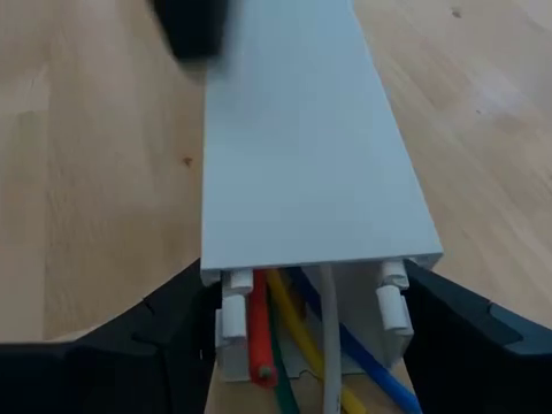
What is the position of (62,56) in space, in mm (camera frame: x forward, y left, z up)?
(199, 115, 81)

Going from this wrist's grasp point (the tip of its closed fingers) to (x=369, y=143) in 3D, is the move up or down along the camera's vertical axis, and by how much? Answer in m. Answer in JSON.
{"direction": "up", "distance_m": 0.035}

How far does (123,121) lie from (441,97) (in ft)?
0.466

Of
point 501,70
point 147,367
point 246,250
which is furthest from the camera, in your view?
point 501,70

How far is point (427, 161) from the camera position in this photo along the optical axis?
0.486 ft

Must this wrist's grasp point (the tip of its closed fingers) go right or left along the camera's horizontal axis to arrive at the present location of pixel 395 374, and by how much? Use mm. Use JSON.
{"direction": "right", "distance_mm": 25}

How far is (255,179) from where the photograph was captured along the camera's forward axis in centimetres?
8.6

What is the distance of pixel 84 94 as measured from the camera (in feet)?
0.586

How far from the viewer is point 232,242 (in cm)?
7.8

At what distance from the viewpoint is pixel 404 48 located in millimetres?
192

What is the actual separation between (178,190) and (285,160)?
6.6 centimetres

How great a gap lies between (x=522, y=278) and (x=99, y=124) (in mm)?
173

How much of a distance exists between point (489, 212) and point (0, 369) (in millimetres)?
142

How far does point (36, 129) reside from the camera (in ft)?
0.542

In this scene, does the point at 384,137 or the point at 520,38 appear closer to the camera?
the point at 384,137

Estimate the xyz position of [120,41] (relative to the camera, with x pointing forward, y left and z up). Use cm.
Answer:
(20.4, 8.6, 9.1)

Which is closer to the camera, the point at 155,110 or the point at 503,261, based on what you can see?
the point at 503,261

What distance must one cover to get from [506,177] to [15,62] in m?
0.241

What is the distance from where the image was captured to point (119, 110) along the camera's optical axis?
6.72 inches

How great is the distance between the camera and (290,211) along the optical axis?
3.22 inches

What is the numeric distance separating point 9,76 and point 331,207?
0.196 metres

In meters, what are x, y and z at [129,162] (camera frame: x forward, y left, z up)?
(0.152, 0.060, 0.018)

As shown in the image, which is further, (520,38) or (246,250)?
(520,38)

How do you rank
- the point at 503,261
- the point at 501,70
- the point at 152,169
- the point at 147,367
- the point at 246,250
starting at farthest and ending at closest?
the point at 501,70
the point at 152,169
the point at 503,261
the point at 246,250
the point at 147,367

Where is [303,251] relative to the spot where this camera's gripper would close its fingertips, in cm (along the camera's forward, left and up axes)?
(-3.2, 0.2, 1.0)

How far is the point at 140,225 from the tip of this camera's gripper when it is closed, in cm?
6.2

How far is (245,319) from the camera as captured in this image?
0.237 feet
